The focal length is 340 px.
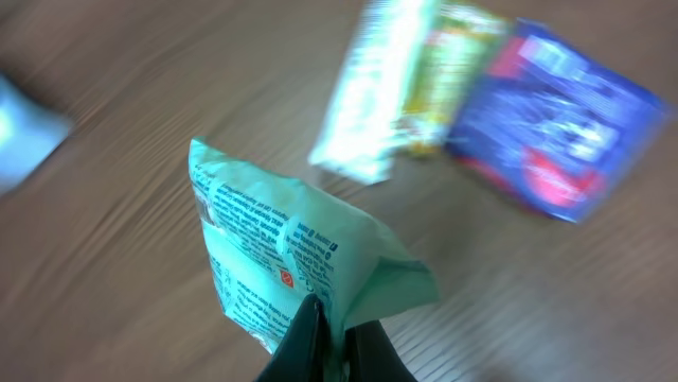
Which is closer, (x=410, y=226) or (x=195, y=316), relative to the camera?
(x=410, y=226)

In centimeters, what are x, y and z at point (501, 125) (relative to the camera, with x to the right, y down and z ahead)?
(13.2, -5.1, 27.2)

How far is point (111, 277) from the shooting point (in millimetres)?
387

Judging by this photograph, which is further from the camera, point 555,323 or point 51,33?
point 51,33

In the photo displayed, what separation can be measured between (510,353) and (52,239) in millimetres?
513

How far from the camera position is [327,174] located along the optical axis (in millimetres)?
351

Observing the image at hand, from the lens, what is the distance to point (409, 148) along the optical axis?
308 mm

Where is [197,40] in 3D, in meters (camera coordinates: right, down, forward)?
(-0.150, -0.161, 0.370)

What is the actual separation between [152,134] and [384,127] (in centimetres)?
25.7

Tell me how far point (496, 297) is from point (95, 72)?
1.614 feet

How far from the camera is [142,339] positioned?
0.383m

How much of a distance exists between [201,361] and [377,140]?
0.994 feet

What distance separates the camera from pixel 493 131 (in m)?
0.273

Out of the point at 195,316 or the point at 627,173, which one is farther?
the point at 195,316

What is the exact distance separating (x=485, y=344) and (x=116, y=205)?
1.375 ft

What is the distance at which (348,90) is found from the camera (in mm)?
325

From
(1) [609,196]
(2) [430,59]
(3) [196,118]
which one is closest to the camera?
(2) [430,59]

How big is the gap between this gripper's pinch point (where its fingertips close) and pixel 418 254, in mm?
260

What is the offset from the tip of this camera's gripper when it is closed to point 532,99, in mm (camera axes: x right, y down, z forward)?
(154, -105, 172)

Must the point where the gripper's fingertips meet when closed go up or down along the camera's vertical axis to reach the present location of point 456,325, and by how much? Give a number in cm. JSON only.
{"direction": "down", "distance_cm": 9.8}

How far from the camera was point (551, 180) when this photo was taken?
0.270 meters

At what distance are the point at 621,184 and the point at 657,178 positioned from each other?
0.097 ft

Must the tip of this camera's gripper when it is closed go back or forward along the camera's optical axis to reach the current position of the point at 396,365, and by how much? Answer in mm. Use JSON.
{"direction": "back", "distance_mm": 35}

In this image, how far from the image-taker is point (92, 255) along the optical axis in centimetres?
39.0

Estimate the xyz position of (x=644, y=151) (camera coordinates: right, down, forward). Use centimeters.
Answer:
(28.1, -3.5, 31.0)

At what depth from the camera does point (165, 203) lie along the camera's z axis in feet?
1.236

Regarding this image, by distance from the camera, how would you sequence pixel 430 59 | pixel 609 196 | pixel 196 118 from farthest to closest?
pixel 196 118, pixel 609 196, pixel 430 59
